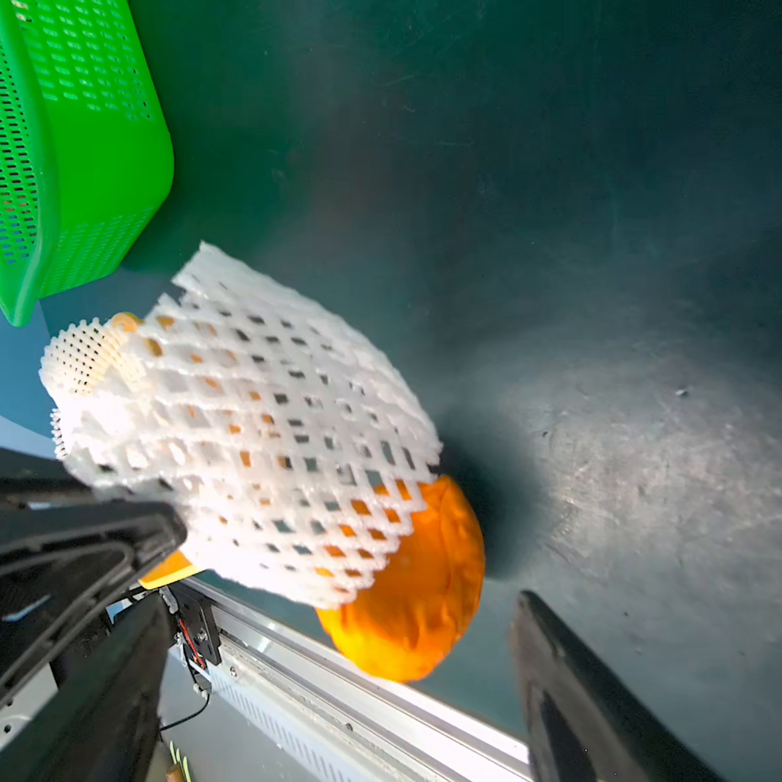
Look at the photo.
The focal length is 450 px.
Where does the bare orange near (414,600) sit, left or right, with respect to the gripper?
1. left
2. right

2.

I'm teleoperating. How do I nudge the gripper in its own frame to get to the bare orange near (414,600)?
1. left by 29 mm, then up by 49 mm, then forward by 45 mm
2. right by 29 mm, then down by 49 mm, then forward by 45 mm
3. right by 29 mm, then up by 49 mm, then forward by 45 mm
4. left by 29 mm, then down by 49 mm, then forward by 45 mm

2.

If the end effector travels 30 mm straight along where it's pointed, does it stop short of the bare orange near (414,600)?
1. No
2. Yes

2.

